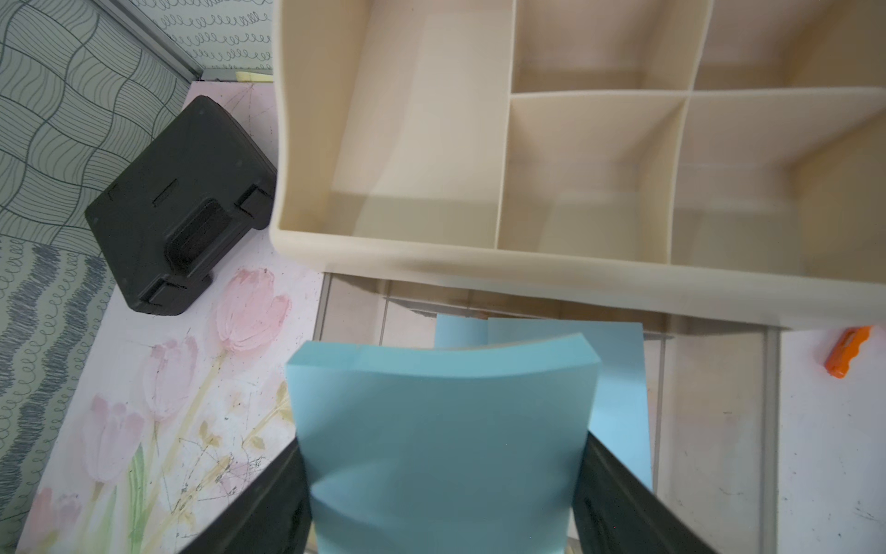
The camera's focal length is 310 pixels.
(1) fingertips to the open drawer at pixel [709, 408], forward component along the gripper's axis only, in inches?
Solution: Around 5.8in forward.
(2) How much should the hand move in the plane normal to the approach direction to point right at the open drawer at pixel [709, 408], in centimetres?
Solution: It's 25.4cm to the right and 15.0cm down in the gripper's frame.
